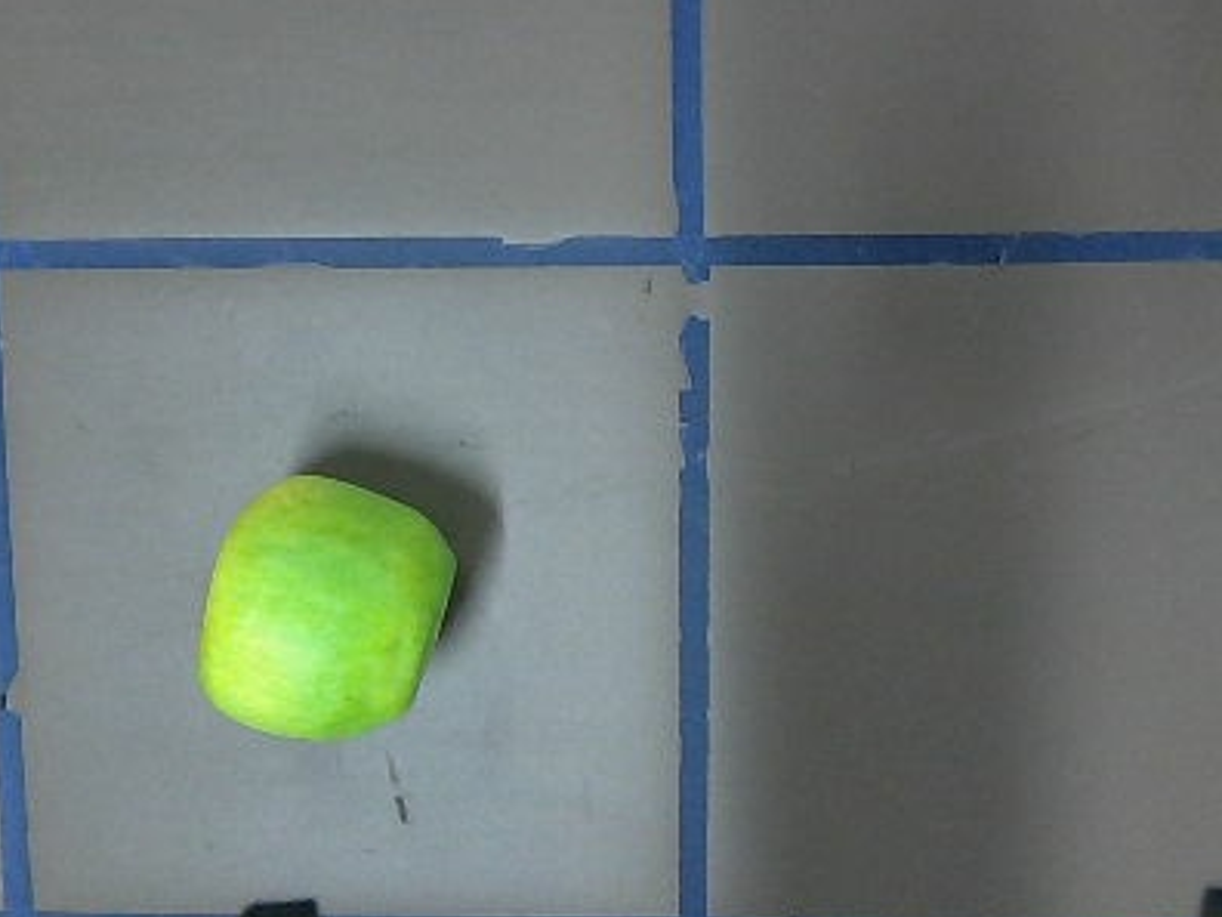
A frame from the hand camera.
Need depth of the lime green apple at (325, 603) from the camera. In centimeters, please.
Approximately 41.4 cm

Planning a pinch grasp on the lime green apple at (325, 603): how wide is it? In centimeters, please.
Approximately 6.9 cm

